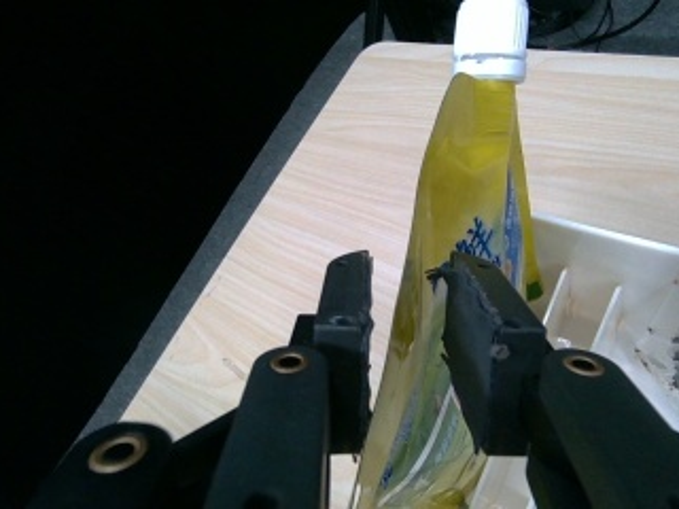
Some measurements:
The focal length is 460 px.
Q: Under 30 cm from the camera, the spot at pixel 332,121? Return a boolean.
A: False
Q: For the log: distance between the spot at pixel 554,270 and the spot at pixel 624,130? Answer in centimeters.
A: 15.5 cm.
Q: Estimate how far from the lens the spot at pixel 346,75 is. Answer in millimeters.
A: 476 mm.
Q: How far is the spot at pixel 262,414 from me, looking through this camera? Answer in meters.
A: 0.062 m.
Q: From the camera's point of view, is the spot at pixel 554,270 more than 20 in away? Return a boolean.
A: False
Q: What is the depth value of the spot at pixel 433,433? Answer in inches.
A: 4.5 in.
